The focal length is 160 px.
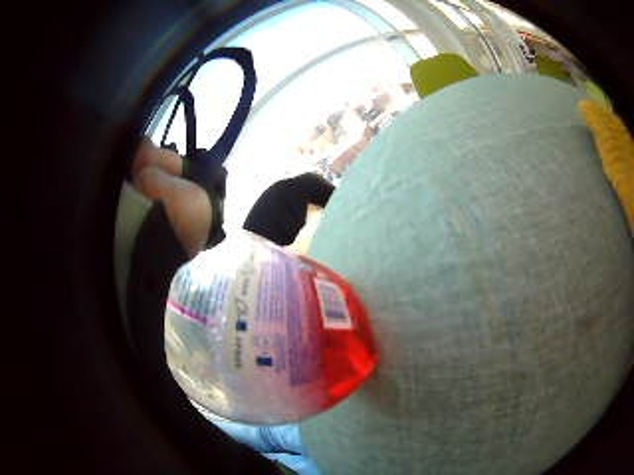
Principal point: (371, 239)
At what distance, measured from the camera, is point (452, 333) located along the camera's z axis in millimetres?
74

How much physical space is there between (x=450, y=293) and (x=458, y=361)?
4.1cm

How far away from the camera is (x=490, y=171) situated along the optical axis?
94mm

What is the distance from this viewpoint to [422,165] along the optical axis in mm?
153

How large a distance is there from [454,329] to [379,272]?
7.7 centimetres

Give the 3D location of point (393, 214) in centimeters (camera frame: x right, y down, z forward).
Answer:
(2.1, -2.4, 15.4)

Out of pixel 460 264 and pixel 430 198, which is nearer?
pixel 460 264

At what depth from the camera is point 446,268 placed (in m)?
0.095

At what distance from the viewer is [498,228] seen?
7.8 cm

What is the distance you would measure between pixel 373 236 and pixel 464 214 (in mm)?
89

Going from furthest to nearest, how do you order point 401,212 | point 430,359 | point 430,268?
point 401,212, point 430,268, point 430,359

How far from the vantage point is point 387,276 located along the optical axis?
128mm

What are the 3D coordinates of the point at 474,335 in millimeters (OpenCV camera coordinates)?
(55, 51, 65)

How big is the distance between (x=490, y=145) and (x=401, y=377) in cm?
19.2

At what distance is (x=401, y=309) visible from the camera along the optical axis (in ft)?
0.345

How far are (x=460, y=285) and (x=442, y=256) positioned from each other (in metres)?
0.024

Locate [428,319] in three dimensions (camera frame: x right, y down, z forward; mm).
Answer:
(35, 49, 88)

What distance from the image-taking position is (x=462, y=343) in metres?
0.067

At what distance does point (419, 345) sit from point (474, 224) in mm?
85

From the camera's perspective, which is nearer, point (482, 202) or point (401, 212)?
point (482, 202)

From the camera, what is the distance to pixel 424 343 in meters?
0.082

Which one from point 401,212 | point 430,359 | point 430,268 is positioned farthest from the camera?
point 401,212

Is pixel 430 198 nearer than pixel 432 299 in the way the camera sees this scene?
No
